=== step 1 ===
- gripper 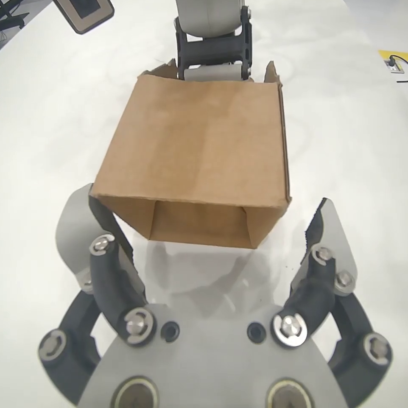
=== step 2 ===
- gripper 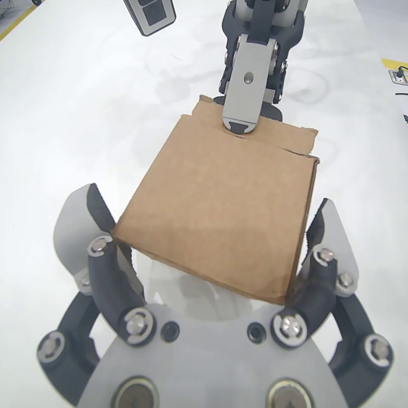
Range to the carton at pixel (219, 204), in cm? Approximately 9.7cm
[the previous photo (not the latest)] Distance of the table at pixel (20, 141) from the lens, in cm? Approximately 20.5cm
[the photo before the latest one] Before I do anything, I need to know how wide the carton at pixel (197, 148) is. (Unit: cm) Approximately 8.5cm
